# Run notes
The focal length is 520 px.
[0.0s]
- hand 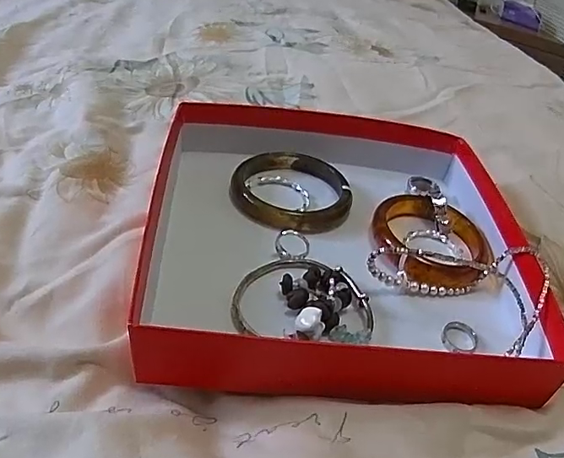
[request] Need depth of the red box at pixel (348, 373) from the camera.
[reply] Judging by eye, the red box at pixel (348, 373) is 20.4 centimetres from the camera.
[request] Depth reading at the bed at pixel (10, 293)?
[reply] The depth of the bed at pixel (10, 293) is 24.9 centimetres.
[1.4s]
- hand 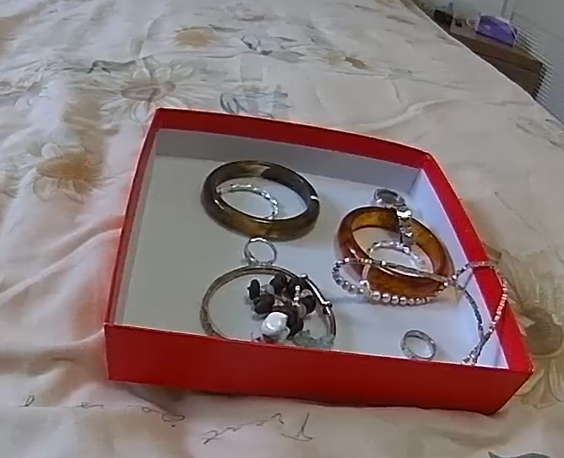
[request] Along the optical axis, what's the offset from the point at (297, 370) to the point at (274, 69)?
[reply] How much farther the point at (274, 69) is than the point at (297, 370) from the camera: 34.5 centimetres.
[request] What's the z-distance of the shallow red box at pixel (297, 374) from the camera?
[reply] In camera coordinates, the shallow red box at pixel (297, 374) has a depth of 21.5 centimetres.
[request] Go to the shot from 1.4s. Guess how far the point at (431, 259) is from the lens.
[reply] The estimated depth of the point at (431, 259) from the camera is 33.7 centimetres.
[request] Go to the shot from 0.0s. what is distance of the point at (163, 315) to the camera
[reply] Looking through the camera, the point at (163, 315) is about 24.3 centimetres away.
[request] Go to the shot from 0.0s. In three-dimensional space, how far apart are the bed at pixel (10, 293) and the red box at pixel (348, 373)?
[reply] The estimated distance from the red box at pixel (348, 373) to the bed at pixel (10, 293) is 17.9 centimetres.
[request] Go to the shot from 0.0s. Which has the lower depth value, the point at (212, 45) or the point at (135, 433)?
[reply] When the point at (212, 45) and the point at (135, 433) are compared by distance to the camera, the closer is the point at (135, 433).
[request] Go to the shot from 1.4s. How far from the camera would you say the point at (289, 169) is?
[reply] The scene depth at the point at (289, 169) is 37.0 centimetres.
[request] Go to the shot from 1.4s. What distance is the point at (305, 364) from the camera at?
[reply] The scene depth at the point at (305, 364) is 21.2 centimetres.
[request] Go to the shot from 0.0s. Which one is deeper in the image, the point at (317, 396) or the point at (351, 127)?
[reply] Ranking the point at (351, 127) and the point at (317, 396) by depth, the farther comes out as the point at (351, 127).
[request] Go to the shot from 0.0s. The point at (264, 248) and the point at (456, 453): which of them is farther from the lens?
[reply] Of the pair the point at (264, 248) and the point at (456, 453), the one farther out is the point at (264, 248).
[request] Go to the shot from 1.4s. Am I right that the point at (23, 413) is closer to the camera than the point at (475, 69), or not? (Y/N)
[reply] Y
